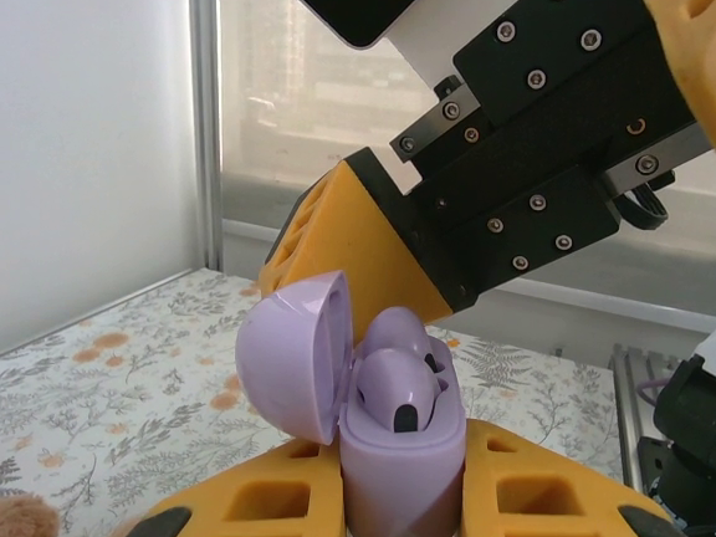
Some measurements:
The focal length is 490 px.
In camera terms, the target is the lilac charging case at pixel 300,363: what left/right, up/down and forward/back move should the lilac earbud at pixel 399,388 make to get there?
left: 0.6 in, up: 0.2 in, back: 0.1 in

With fingers that open to 1.2 in, is the lilac earbud narrow enough for the gripper to close around it?
A) No
B) Yes
B) Yes

